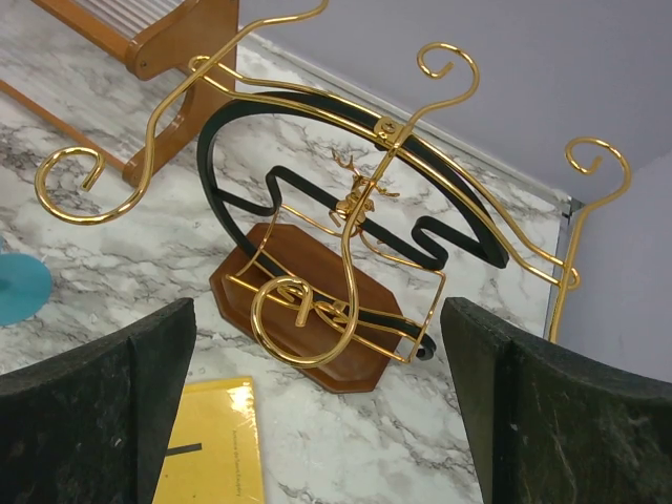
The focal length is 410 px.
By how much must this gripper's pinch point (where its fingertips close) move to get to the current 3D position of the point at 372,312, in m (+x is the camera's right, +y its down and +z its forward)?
(0.042, 0.042, 0.280)

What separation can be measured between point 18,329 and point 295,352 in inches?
10.60

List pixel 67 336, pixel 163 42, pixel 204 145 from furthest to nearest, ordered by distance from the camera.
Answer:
pixel 67 336
pixel 163 42
pixel 204 145

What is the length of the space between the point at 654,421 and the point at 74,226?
0.513m

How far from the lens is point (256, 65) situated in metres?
0.600

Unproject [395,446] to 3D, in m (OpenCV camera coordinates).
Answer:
(0.061, 0.207, 0.441)

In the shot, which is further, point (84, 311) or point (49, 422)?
point (84, 311)

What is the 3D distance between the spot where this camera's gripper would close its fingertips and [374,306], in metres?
0.345

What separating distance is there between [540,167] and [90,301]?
638mm

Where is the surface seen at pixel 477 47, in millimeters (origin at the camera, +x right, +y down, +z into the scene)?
(178, -263, 524)

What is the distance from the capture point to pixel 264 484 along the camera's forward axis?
389mm

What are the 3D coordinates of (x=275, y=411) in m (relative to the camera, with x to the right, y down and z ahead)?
(-0.064, 0.162, 0.425)

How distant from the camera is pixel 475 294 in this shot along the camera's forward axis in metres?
0.540

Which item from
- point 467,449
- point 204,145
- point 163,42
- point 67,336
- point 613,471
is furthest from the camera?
point 467,449

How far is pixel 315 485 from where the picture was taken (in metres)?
0.407

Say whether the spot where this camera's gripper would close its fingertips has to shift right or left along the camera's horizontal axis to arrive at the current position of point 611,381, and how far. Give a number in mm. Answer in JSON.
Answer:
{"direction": "right", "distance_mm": 56}

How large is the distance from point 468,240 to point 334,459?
0.286 metres

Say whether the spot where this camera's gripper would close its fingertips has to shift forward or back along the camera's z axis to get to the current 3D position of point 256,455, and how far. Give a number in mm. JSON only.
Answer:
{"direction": "forward", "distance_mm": 242}

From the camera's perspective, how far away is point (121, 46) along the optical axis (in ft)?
1.170

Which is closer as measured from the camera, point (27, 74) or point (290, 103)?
point (290, 103)

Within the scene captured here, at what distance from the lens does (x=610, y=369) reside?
0.083m

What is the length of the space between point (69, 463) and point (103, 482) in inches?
0.59

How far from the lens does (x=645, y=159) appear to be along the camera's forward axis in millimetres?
565

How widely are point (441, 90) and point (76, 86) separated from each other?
1.588 ft

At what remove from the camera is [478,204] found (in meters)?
0.232

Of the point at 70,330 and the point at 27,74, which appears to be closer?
the point at 70,330

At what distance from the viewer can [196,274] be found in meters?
0.459
